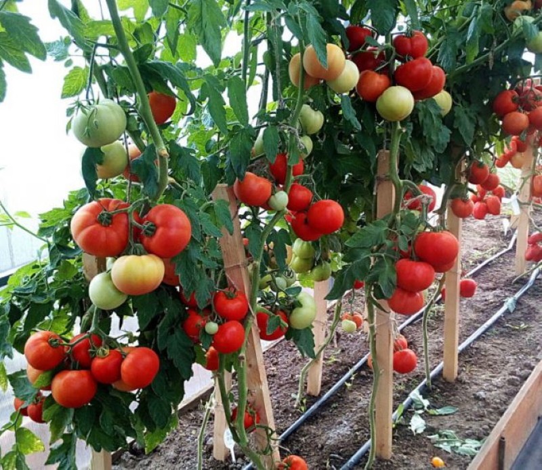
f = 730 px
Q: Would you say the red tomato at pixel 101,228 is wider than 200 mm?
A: No
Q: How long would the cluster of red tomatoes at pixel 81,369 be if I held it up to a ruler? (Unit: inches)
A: ~7.7 in
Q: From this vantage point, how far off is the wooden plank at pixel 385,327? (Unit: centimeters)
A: ~170.6 cm
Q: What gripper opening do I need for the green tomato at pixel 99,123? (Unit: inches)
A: ~2.9 in
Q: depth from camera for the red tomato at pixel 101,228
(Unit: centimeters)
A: ~100.2 cm
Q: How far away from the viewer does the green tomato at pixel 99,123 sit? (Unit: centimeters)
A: ~96.7 cm
